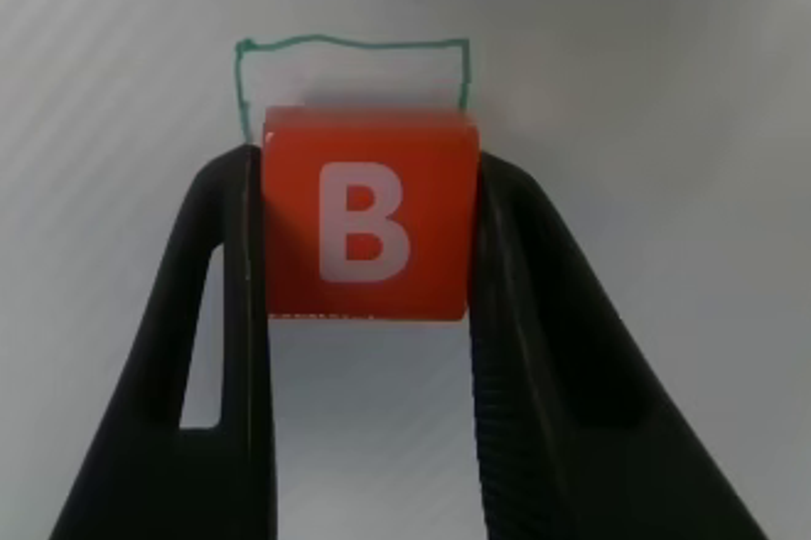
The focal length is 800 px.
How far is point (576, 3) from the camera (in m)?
0.13
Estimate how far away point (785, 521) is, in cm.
17.8
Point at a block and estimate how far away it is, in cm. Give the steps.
Pixel: (367, 170)
Opposite edges: (266, 214), (473, 214)
Apparent size = 473 - 266 = 207 px
True size ≈ 2.9 cm
Depth = focal length × true size / apparent size = 800 × 2.9 / 207 = 11.2 cm
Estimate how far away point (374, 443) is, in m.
0.17
